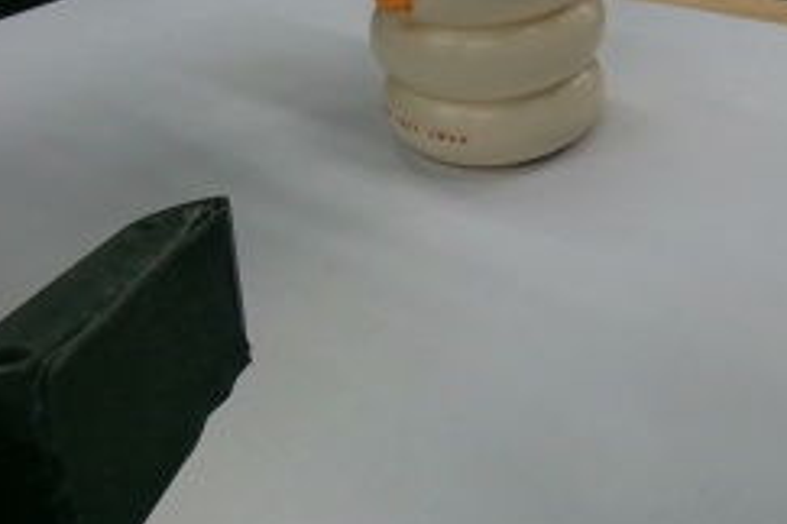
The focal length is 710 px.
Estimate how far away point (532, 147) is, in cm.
30.0
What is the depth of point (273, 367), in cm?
22.4
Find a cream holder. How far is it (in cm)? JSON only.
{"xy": [487, 21], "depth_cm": 26.7}
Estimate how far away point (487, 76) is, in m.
0.278
